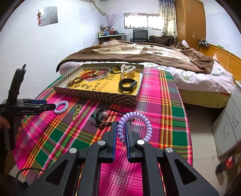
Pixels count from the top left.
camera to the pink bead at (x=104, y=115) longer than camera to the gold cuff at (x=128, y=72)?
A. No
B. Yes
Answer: A.
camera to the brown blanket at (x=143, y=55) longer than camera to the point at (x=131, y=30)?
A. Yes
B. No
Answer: B.
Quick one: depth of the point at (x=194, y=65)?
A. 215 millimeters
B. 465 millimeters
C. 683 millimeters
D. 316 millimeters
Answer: C.
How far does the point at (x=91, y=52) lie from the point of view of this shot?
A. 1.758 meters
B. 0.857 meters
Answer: B.
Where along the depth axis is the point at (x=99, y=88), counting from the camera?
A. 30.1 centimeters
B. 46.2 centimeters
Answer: A.
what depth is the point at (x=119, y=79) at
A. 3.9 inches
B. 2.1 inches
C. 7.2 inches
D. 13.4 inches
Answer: D.
